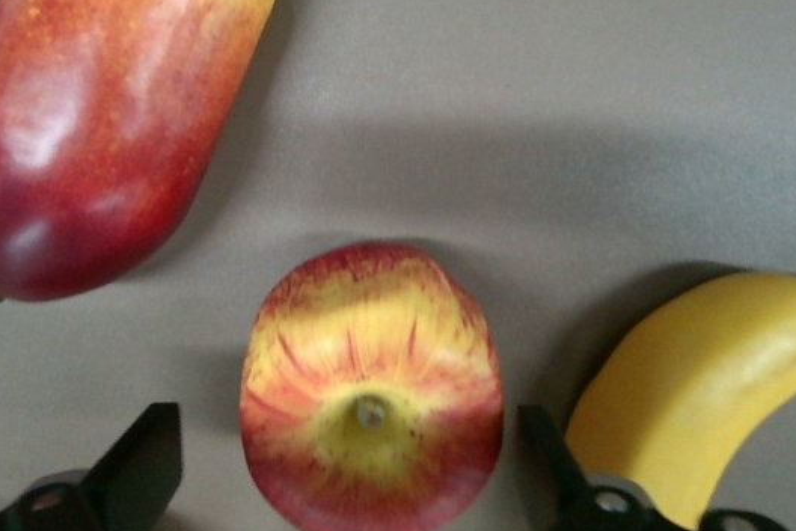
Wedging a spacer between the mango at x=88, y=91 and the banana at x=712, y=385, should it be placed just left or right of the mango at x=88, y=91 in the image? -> Right
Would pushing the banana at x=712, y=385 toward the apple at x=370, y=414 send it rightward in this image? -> No
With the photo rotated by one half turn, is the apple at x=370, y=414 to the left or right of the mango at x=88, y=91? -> Left
